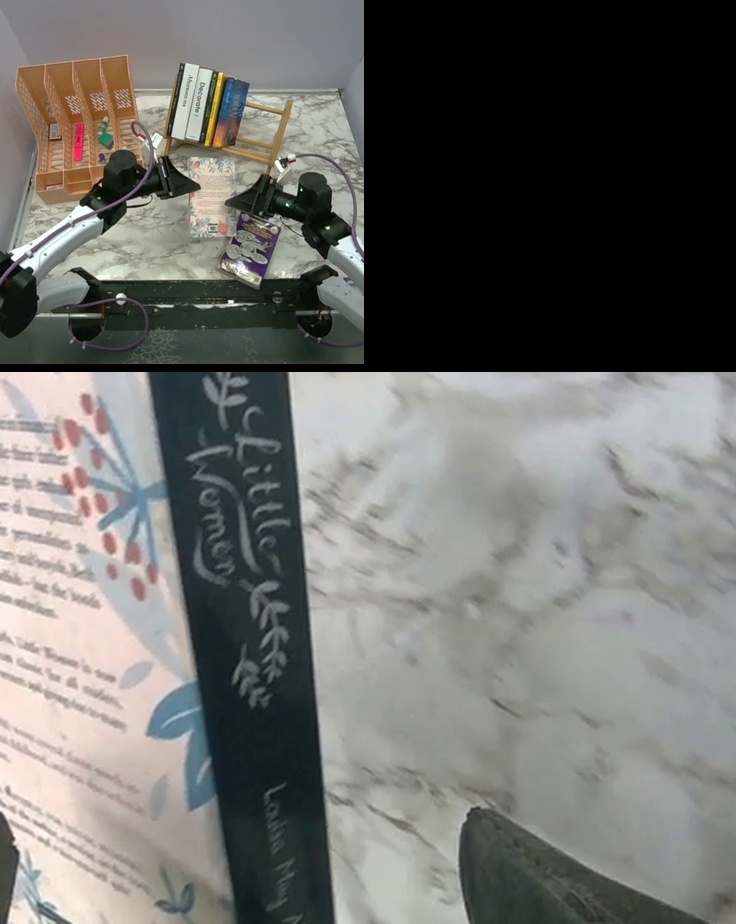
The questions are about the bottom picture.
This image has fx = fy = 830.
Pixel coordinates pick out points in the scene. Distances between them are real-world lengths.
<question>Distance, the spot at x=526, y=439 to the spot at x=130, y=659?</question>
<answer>Approx. 24.9cm</answer>
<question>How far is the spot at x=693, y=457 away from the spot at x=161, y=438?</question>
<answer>Approx. 22.4cm</answer>
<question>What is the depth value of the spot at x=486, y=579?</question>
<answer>Approx. 34.5cm</answer>
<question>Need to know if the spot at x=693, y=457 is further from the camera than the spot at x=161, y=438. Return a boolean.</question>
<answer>True</answer>
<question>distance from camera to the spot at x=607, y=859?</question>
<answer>Approx. 28.8cm</answer>
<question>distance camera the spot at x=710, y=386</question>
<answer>Approx. 28.3cm</answer>
